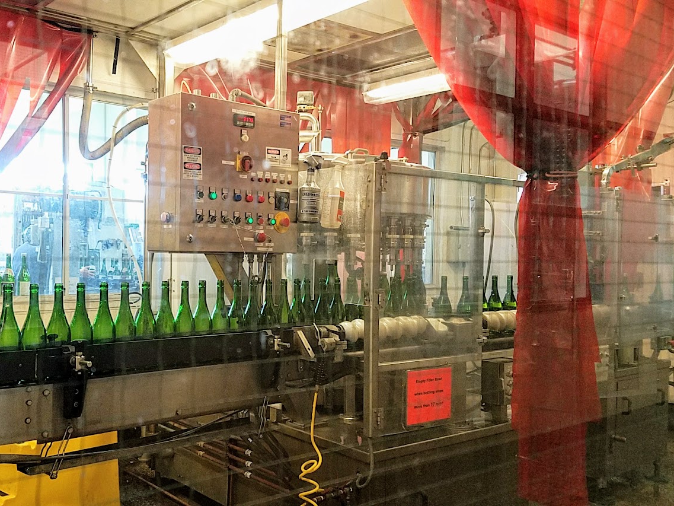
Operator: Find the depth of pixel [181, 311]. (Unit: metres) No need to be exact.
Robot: 3.13 metres.
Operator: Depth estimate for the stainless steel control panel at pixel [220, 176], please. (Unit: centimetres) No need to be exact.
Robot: 308 centimetres.
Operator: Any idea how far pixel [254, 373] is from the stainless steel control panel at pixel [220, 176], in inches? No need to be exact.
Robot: 30 inches.
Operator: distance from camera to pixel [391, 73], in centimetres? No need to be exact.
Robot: 396 centimetres.
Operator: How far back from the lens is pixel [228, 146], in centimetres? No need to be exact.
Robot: 311 centimetres.
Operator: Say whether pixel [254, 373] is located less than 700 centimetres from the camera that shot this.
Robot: Yep.
